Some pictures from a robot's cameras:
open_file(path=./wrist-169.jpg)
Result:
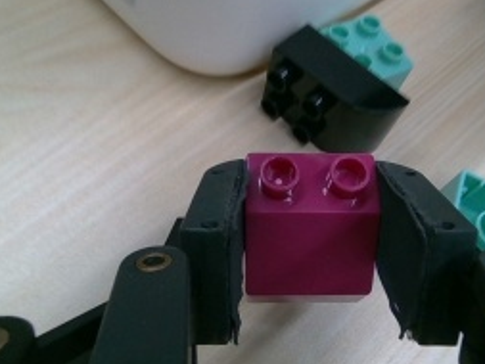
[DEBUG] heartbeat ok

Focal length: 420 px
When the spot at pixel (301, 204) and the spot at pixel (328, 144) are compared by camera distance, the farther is the spot at pixel (328, 144).
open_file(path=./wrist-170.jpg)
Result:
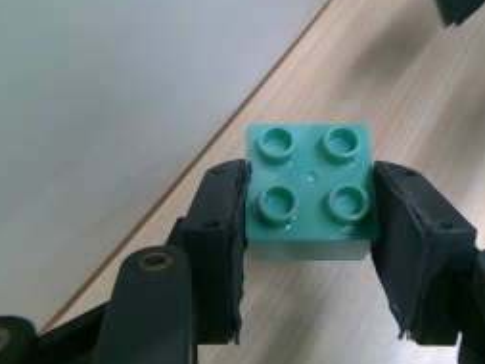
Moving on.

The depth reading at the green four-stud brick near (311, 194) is 8.8 centimetres.
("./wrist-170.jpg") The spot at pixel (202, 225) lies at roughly 7.3 centimetres from the camera.
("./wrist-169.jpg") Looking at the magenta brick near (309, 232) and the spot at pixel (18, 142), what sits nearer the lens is the magenta brick near (309, 232).
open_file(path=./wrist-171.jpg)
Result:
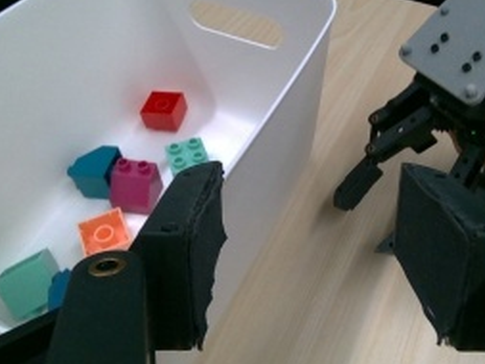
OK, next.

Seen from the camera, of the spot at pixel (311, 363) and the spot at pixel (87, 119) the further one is the spot at pixel (87, 119).
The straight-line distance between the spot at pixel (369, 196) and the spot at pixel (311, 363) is 14.2 centimetres.
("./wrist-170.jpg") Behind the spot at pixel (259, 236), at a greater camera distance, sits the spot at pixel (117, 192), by 2.6 centimetres.
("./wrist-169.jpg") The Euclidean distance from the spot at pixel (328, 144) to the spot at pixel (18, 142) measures 11.3 centimetres.
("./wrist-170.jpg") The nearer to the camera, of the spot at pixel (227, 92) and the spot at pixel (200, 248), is the spot at pixel (200, 248).
